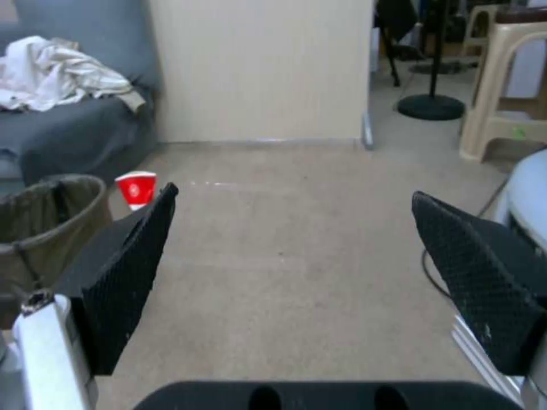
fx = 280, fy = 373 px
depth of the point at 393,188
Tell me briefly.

Looks like 107.5 centimeters.

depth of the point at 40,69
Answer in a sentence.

That's 119.5 centimeters.

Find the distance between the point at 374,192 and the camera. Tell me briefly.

About 106.4 centimeters from the camera.

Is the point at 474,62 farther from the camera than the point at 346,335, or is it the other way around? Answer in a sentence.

The point at 474,62 lies farther out.

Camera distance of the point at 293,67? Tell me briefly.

Around 142.2 centimeters.

